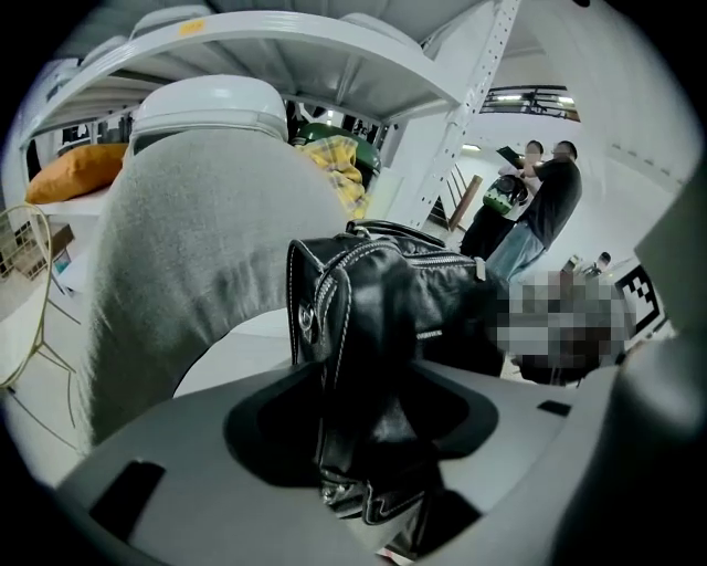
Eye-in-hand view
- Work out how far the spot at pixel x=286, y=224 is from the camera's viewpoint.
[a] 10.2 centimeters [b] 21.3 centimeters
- b
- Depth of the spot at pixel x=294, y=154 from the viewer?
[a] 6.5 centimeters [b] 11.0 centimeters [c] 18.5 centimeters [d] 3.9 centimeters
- c
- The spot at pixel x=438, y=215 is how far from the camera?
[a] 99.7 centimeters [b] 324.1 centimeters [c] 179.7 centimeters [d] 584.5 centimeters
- b
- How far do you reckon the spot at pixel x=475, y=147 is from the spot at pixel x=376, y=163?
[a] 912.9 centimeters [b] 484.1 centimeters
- b
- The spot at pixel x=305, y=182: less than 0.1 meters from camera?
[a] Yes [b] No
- b
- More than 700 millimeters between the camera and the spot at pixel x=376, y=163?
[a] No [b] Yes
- a
